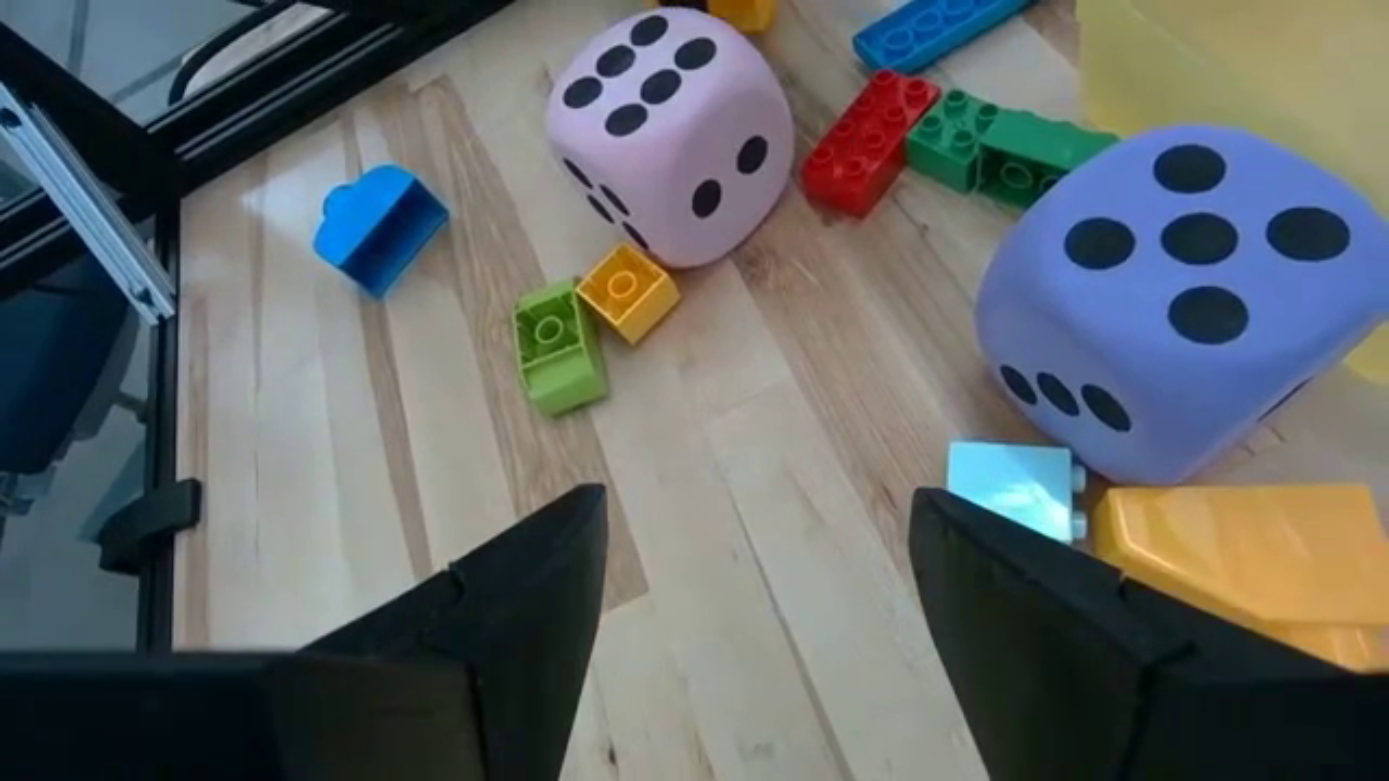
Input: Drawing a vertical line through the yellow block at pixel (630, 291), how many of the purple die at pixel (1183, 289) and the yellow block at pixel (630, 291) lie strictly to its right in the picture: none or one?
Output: One
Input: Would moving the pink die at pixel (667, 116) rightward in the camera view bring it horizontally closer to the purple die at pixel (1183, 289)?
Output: Yes
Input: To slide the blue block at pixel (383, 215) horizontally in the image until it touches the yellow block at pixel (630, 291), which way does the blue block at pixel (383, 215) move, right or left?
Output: Right
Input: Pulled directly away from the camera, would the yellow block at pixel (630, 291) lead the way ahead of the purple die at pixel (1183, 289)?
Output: Yes
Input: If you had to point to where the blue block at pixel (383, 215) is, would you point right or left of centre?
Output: Left
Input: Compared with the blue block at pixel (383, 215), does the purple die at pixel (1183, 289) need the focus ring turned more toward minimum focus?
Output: Yes
